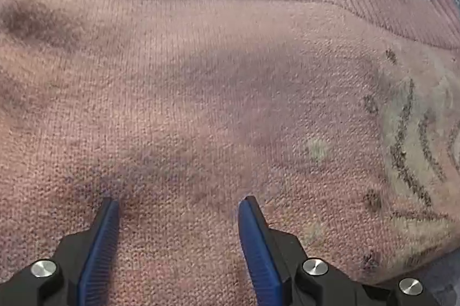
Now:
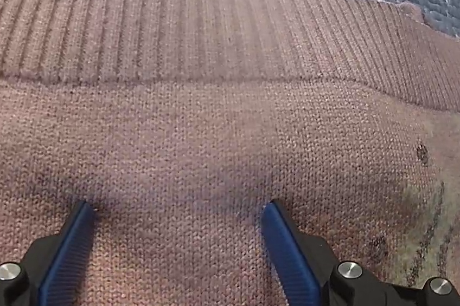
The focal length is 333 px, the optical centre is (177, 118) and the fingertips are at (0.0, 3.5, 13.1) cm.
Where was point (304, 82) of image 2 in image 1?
[297, 1]
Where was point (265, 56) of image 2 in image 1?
out of view
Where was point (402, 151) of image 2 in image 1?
[373, 47]
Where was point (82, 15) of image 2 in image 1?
out of view
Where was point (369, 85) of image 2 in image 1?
[344, 7]
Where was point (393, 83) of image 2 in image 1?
[364, 11]
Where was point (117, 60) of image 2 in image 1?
out of view
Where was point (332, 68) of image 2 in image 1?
out of view
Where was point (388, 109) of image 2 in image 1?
[360, 23]
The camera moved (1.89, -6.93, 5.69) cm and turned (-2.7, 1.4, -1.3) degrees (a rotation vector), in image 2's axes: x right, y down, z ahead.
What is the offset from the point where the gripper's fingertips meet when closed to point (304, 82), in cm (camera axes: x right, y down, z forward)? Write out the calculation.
Match in image 1: (297, 1)
Lens distortion: too large to triangulate
Depth ≈ 14.5 cm
Right of the camera ≈ 5.8 cm
Down from the camera ≈ -1.7 cm
Offset = (right, down, depth) - fingertips = (5.8, -1.7, 14.5) - (0.0, 3.5, 13.1) = (5.8, -5.2, 1.4) cm
Between the fingers? no
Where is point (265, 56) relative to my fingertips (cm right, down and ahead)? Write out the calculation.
Match in image 1: out of view, so can't triangulate
Depth ≈ 15.1 cm
Right of the camera ≈ 4.1 cm
Down from the camera ≈ -3.0 cm
Offset = (right, down, depth) - fingertips = (4.1, -3.0, 15.1) - (0.0, 3.5, 13.1) = (4.1, -6.5, 2.0) cm
Between the fingers? no
